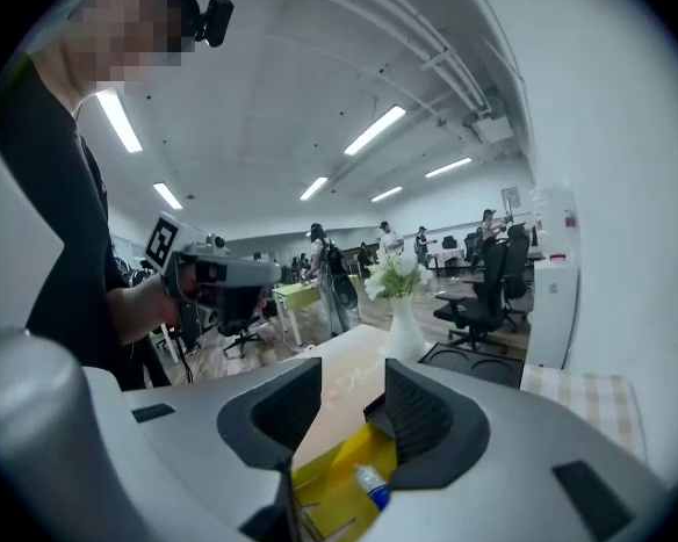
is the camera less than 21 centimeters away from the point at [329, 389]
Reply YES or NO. NO
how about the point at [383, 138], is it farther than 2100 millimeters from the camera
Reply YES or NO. YES
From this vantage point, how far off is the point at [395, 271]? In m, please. approx. 0.363 meters
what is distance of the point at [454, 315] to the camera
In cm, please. approx. 123.1 centimeters
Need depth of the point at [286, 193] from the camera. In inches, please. approx. 200.7 inches
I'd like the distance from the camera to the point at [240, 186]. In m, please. approx. 4.418 meters
